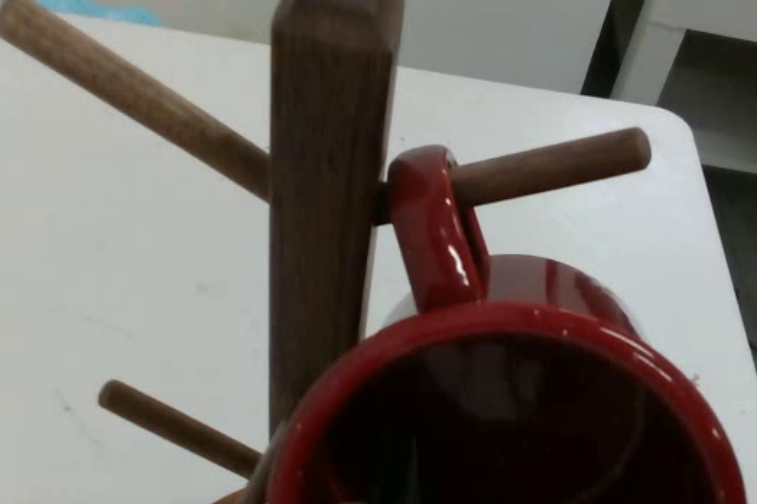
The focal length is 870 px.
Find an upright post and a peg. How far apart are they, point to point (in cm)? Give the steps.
Upright post: at (330, 189), depth: about 17.8 cm
Peg: at (556, 162), depth: about 18.0 cm
Offset in the image plane: about 4.7 cm
Depth offset = 18.0 - 17.8 = 0.2 cm
Total distance = sqrt(offset in the image plane^2 + depth offset^2) = sqrt(4.7^2 + 0.2^2) = 4.7 cm
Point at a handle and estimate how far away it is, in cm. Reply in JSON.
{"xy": [431, 223], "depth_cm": 18.0}
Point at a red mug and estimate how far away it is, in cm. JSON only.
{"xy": [578, 435], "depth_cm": 24.7}
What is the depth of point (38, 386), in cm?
44.8
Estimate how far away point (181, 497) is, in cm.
42.6
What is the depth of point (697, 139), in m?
1.243
